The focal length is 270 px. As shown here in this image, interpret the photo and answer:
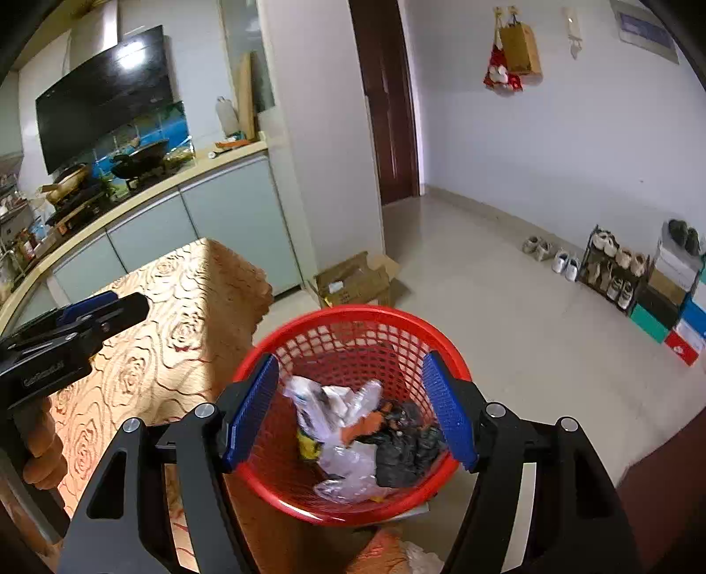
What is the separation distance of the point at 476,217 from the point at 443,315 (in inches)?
41.73

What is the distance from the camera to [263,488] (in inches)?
5.66

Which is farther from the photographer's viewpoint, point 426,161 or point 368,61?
point 426,161

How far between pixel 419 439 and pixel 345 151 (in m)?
0.912

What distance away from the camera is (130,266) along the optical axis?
848mm

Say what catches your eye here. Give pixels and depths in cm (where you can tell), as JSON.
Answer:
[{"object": "shoe rack", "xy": [618, 270]}, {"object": "clear plastic bag", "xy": [349, 464]}, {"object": "crumpled black bag", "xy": [402, 451], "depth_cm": 17.7}]

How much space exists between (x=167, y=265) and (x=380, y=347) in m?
0.416

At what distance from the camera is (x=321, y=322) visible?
0.280 meters

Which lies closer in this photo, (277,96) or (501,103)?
(277,96)

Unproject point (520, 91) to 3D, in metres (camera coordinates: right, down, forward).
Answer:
(1.016, -1.190, 1.058)

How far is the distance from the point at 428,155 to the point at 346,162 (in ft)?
4.879

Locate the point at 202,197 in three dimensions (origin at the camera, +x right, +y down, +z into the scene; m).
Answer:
(-0.583, -0.363, 0.912)

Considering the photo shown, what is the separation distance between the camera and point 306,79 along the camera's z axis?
0.658 m

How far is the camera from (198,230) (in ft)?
3.164

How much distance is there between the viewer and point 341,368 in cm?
30.9

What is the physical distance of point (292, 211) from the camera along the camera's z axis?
1.018m

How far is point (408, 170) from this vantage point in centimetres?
210.6

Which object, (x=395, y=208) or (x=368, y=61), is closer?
(x=368, y=61)
